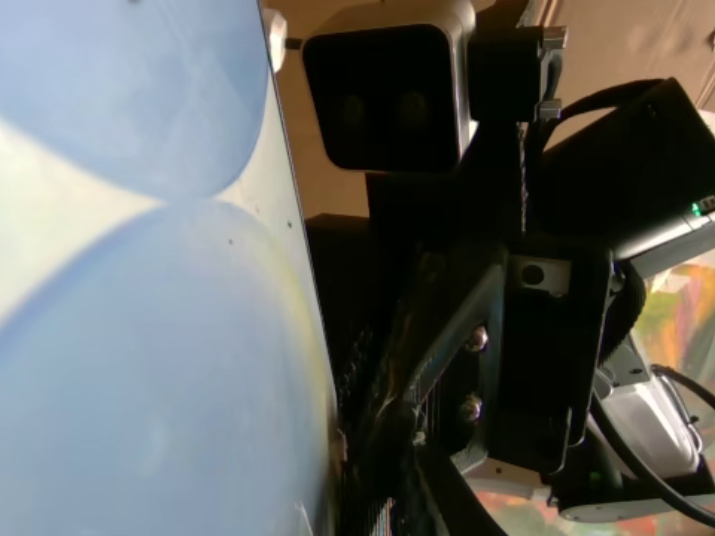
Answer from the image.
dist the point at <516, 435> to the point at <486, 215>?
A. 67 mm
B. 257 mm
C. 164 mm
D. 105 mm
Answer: A.
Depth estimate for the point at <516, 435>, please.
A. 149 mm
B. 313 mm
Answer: A.
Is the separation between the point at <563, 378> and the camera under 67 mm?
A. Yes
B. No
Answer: B.
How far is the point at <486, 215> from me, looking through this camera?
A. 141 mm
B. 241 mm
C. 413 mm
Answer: A.
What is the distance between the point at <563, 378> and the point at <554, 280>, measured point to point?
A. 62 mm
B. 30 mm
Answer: B.
